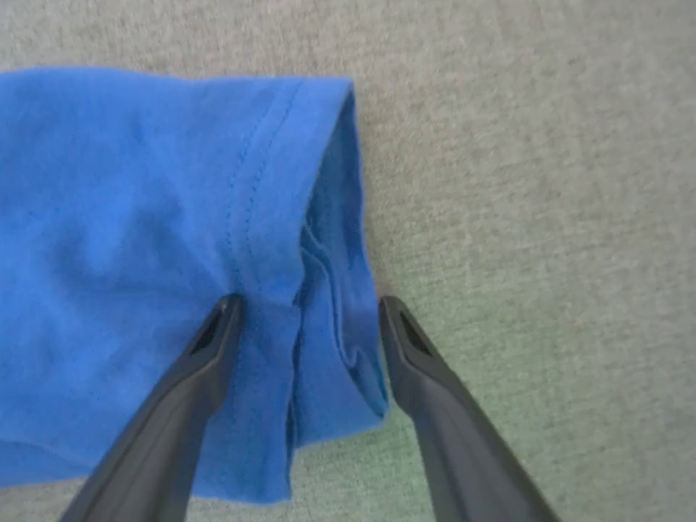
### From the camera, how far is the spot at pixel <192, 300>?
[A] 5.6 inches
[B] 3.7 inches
B

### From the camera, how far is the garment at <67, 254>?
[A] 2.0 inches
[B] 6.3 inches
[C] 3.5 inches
C

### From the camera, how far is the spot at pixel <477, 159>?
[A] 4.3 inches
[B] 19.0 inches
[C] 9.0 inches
A

